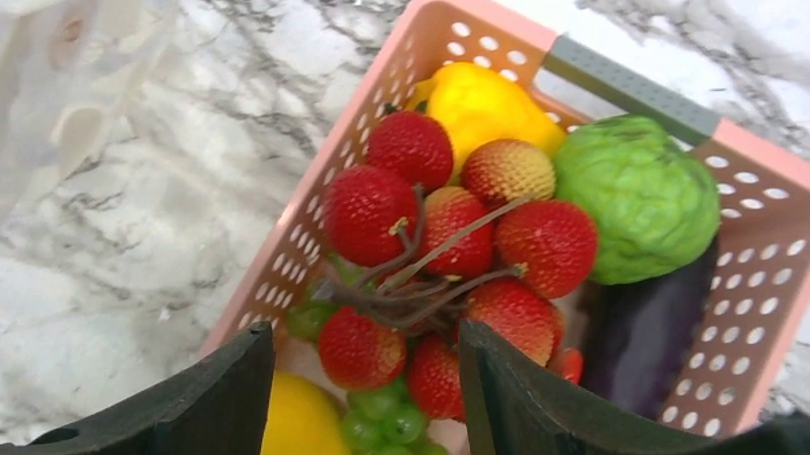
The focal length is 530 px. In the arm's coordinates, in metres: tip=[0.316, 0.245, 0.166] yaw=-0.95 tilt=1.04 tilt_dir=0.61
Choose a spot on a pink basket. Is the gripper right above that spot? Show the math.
Pink basket: at (763, 281)
Spot straight below the gripper: (372, 341)
Gap right in the image ≈ 0.179 m
Gap up in the image ≈ 0.025 m
Image right, in the arm's axes = (cos(yaw), sin(yaw)) = (cos(-0.95), sin(-0.95)) = (0.582, -0.813)
Image up, in the arm's axes = (-sin(yaw), cos(yaw)) = (0.813, 0.582)
Move = gap right × image right + gap up × image up = 0.179 × (0.582, -0.813) + 0.025 × (0.813, 0.582) = (0.125, -0.131) m
Goal = tip + move = (0.316, 0.245) + (0.125, -0.131) = (0.441, 0.114) m
Distance to move = √(0.125² + (-0.131)²) = 0.181 m
Lined up (within 0.02 m)? 0.181 ≥ 0.02, so no
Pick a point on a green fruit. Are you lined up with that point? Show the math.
Green fruit: at (650, 198)
Spot straight below the gripper: (372, 341)
Gap right in the image ≈ 0.107 m
Gap up in the image ≈ 0.052 m
Image right, in the arm's axes = (cos(yaw), sin(yaw)) = (cos(-0.95), sin(-0.95)) = (0.582, -0.813)
Image up, in the arm's axes = (-sin(yaw), cos(yaw)) = (0.813, 0.582)
Move = gap right × image right + gap up × image up = 0.107 × (0.582, -0.813) + 0.052 × (0.813, 0.582) = (0.105, -0.057) m
Goal = tip + move = (0.316, 0.245) + (0.105, -0.057) = (0.421, 0.188) m
Distance to move = √(0.105² + (-0.057)²) = 0.119 m
Lined up (within 0.02 m)? 0.119 ≥ 0.02, so no
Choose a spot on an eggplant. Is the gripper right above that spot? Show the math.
Eggplant: at (644, 323)
Spot straight below the gripper: (372, 341)
Gap right in the image ≈ 0.130 m
Gap up in the image ≈ 0.008 m
Image right, in the arm's axes = (cos(yaw), sin(yaw)) = (cos(-0.95), sin(-0.95)) = (0.582, -0.813)
Image up, in the arm's axes = (-sin(yaw), cos(yaw)) = (0.813, 0.582)
Move = gap right × image right + gap up × image up = 0.130 × (0.582, -0.813) + 0.008 × (0.813, 0.582) = (0.082, -0.101) m
Goal = tip + move = (0.316, 0.245) + (0.082, -0.101) = (0.398, 0.144) m
Distance to move = √(0.082² + (-0.101)²) = 0.130 m
Lined up (within 0.02 m)? 0.130 ≥ 0.02, so no
